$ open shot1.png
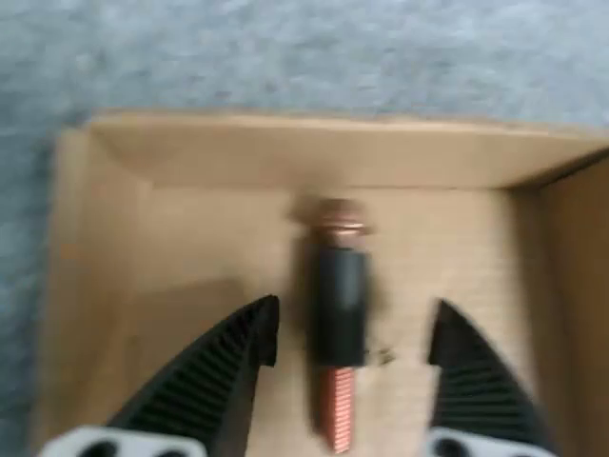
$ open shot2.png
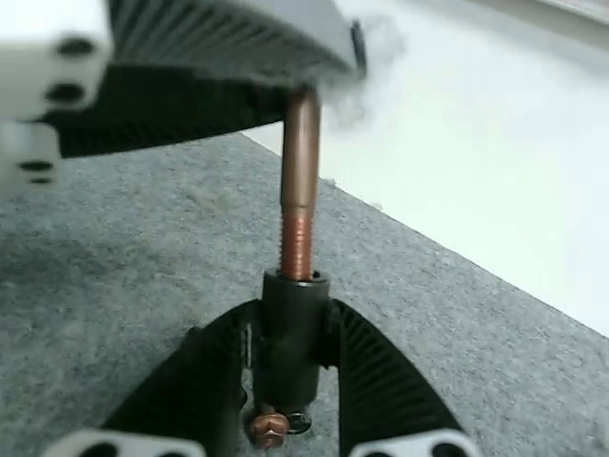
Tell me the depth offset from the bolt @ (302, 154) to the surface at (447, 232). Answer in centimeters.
34.2 cm
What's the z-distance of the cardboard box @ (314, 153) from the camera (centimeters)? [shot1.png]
12.0 cm
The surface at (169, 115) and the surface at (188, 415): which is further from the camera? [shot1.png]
the surface at (169, 115)
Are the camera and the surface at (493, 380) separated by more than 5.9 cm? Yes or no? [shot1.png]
yes
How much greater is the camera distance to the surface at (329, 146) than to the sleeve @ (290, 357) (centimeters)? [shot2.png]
38.6 cm
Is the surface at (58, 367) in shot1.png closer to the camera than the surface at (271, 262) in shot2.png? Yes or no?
yes
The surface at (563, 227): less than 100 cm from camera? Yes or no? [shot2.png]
yes
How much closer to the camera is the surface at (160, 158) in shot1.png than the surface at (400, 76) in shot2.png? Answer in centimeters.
31.2 cm
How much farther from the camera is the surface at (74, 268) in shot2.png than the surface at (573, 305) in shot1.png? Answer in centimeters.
13.1 cm
